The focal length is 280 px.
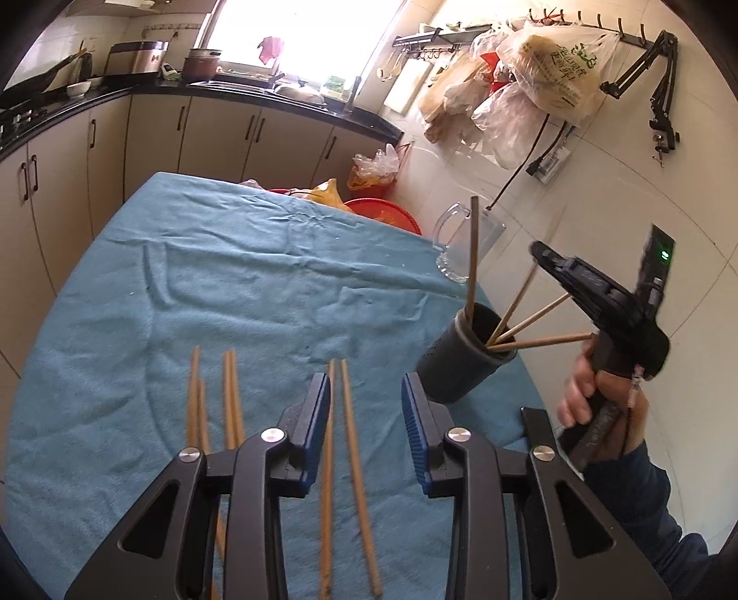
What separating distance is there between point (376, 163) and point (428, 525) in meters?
1.282

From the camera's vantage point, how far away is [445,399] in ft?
1.050

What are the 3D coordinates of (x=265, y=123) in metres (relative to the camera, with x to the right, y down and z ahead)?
(-0.480, -0.874, 1.073)

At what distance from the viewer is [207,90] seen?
85.8cm

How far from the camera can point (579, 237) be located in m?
0.483

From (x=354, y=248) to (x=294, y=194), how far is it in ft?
1.590

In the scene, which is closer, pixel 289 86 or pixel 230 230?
pixel 230 230

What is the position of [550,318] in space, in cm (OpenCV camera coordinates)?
(40.9, 2.3, 53.9)

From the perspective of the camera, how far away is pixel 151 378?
18.9 centimetres

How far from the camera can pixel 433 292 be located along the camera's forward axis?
48.6 cm

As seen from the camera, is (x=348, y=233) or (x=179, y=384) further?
(x=348, y=233)

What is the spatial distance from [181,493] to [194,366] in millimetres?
199

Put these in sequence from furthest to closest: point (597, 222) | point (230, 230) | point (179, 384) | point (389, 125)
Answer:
point (389, 125) > point (597, 222) > point (230, 230) > point (179, 384)

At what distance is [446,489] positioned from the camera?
6.7 cm

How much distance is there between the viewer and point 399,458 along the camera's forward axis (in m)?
0.249

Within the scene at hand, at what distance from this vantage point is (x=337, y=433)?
24.2 cm

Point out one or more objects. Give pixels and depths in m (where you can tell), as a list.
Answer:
- dark cylindrical holder [465, 358]: 0.278 m
- counter [184, 90]
- clear glass mug [461, 244]

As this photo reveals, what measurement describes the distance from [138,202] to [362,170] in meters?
1.037
